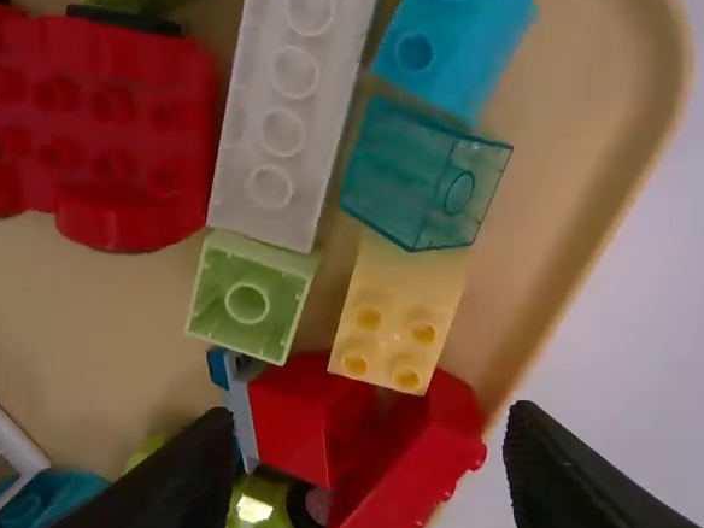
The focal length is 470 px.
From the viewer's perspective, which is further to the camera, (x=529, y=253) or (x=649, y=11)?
(x=529, y=253)

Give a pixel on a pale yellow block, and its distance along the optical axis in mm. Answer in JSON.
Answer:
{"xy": [400, 316], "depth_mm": 140}

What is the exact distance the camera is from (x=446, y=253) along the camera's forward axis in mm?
141

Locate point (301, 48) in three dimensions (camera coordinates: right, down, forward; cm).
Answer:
(-1.3, -5.5, 12.0)

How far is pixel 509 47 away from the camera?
0.109 metres

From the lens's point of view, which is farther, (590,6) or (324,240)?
(324,240)

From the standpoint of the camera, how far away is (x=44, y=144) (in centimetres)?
13.2

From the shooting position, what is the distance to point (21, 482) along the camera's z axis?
0.190 meters

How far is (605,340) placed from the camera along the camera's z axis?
0.158 m

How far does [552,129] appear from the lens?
0.439 ft

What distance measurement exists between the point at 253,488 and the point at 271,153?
0.394ft

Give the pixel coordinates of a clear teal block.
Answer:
(422,177)

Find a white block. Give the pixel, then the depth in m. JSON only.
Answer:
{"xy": [289, 99], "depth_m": 0.126}

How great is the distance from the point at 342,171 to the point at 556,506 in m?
0.104

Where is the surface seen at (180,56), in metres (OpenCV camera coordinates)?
(-0.045, -0.054, 0.123)

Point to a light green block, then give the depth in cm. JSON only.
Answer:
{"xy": [250, 298], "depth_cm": 14.1}

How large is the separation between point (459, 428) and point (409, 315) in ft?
0.123

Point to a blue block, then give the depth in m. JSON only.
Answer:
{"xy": [450, 39], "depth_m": 0.103}

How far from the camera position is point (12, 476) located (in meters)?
0.197

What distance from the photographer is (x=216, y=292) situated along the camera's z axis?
141mm

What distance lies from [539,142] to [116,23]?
119 millimetres

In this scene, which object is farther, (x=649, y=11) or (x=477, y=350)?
(x=477, y=350)

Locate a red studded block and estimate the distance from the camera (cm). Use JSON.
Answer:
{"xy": [118, 123], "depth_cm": 12.6}
